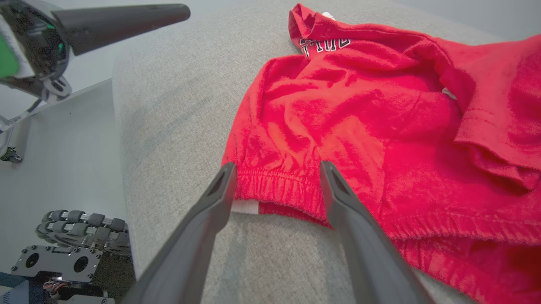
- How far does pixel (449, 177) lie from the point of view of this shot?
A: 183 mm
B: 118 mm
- B
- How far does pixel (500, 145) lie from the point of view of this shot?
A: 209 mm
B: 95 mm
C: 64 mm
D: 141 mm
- B
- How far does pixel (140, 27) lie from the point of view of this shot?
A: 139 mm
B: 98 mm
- A
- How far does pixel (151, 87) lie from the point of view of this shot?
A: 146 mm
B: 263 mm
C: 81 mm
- B
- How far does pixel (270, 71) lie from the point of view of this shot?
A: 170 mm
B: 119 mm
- A
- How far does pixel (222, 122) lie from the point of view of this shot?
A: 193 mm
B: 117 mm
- A
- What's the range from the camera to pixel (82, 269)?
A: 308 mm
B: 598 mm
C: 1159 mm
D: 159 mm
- A
